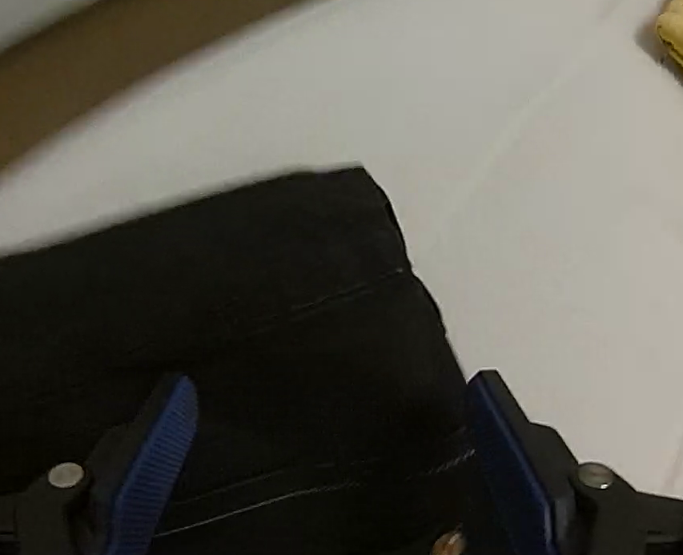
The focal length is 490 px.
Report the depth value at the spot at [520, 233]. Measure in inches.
8.8
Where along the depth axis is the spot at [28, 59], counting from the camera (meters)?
0.923
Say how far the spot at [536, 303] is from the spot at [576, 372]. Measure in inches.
1.5
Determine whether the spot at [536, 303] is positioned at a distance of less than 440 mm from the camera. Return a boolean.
True
